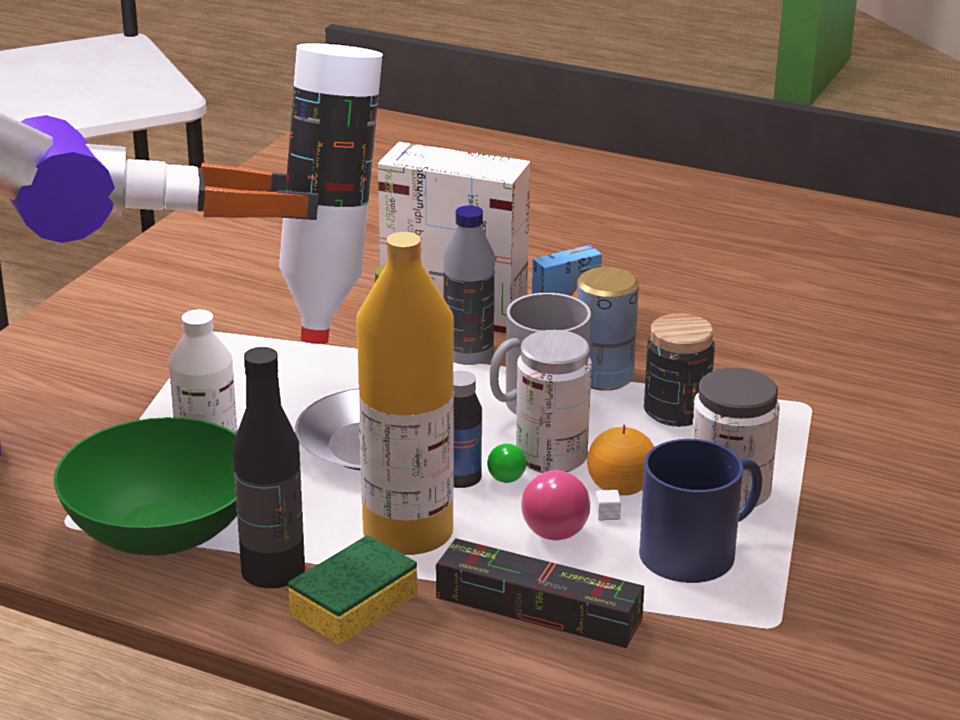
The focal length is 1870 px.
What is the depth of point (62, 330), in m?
2.15
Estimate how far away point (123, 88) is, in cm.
334.0
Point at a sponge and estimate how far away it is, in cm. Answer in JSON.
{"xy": [353, 589], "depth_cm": 165.8}
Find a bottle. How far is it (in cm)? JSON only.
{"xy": [467, 431], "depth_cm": 183.7}
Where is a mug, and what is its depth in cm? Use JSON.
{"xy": [693, 518], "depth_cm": 169.8}
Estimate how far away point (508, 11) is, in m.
5.10
